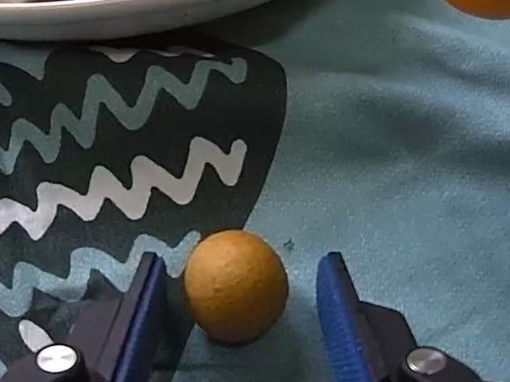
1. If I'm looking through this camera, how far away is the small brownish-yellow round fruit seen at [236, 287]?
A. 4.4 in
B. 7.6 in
A
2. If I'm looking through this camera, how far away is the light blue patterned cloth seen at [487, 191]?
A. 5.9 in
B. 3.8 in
A
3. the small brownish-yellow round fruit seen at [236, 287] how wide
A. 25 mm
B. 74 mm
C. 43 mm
A
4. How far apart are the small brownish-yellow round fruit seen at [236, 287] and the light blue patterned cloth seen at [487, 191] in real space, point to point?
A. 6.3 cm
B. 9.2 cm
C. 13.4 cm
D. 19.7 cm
B
